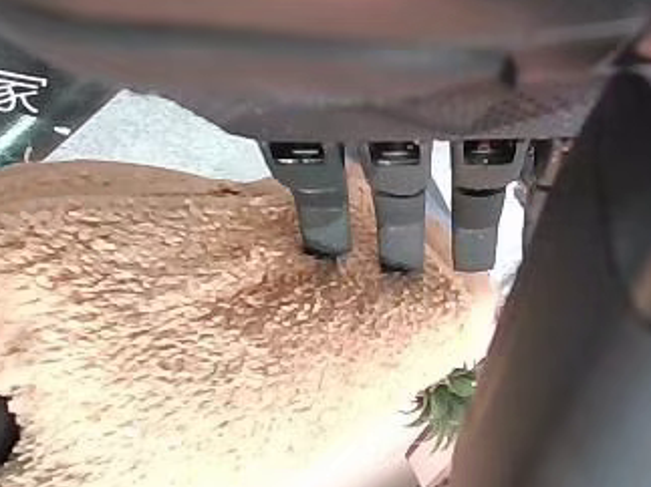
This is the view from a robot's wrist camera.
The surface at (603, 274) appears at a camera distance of 2 inches.
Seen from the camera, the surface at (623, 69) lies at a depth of 2 inches.
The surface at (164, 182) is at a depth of 7 inches.
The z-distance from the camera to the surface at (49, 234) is 6 inches.
